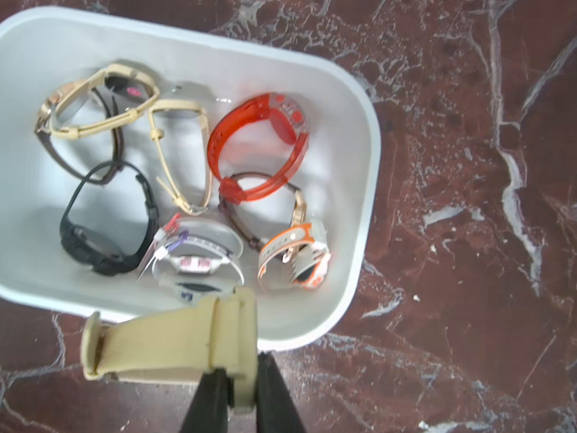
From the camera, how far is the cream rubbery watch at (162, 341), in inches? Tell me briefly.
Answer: 3.3 inches, roughly.
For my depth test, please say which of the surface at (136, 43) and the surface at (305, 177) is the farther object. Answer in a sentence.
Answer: The farther one is the surface at (305, 177).
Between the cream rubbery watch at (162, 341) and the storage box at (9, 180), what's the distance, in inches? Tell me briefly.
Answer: Around 7.4 inches, point to point.
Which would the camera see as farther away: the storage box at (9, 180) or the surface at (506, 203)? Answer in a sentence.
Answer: The surface at (506, 203) is deeper.
